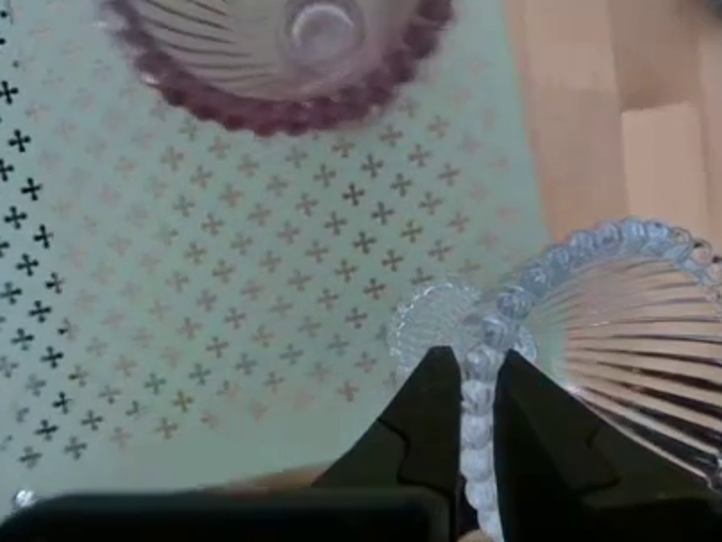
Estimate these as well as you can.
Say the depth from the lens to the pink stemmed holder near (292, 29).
19.1 cm
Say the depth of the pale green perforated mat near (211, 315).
19.8 cm
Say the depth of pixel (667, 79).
30.6 cm
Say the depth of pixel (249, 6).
19.3 cm
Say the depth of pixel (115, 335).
20.2 cm
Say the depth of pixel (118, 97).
19.7 cm
